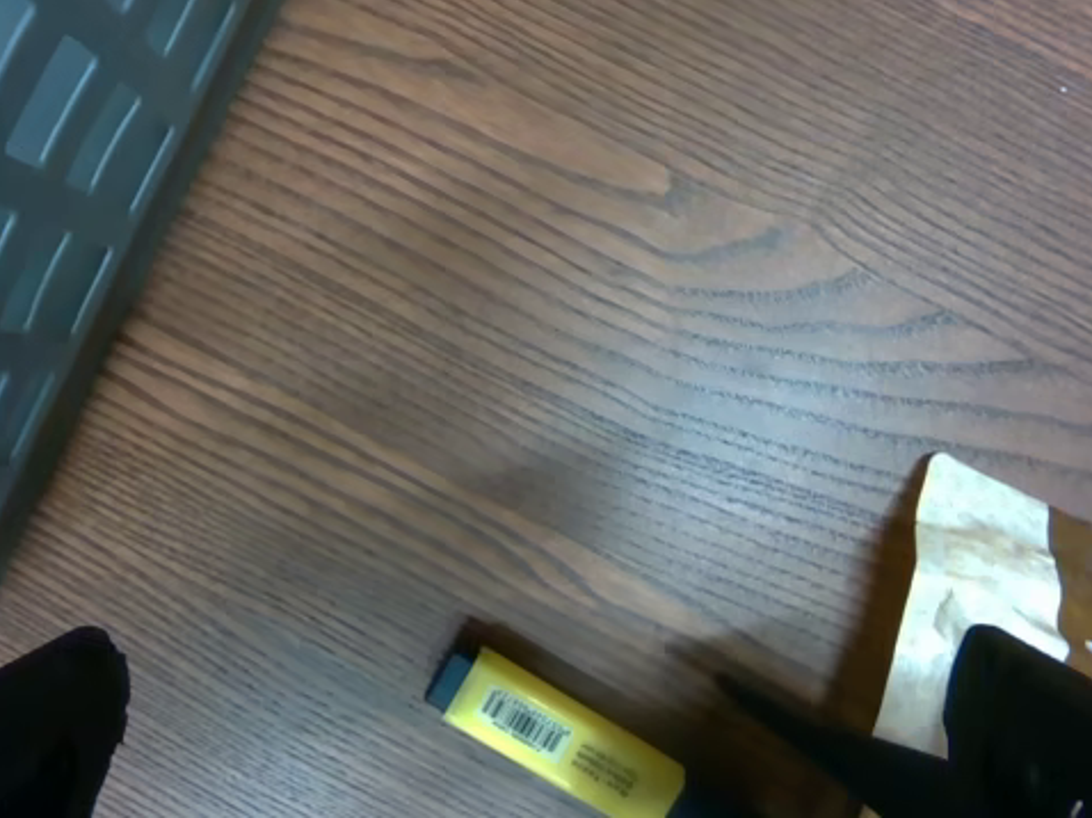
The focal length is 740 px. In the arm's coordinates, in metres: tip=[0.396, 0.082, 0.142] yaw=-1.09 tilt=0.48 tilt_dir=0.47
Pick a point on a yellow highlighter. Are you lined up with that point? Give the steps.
Yellow highlighter: at (501, 704)
Going straight down, the gripper lands at: (516, 521)
Gap right in the image: about -0.004 m
Gap up in the image: about -0.055 m
Image right, in the arm's axes = (cos(yaw), sin(yaw)) = (cos(-1.09), sin(-1.09)) = (0.462, -0.887)
Image up, in the arm's axes = (-sin(yaw), cos(yaw)) = (0.887, 0.462)
Move = gap right * image right + gap up * image up = -0.004 * (0.462, -0.887) + (-0.055) * (0.887, 0.462) = (-0.051, -0.022) m
New position = tip + move = (0.396, 0.082) + (-0.051, -0.022) = (0.345, 0.060) m
Length of the move = sqrt((-0.051)^2 + (-0.022)^2) = 0.056 m
Lined up (within 0.02 m)? 0.056 >= 0.02, so no
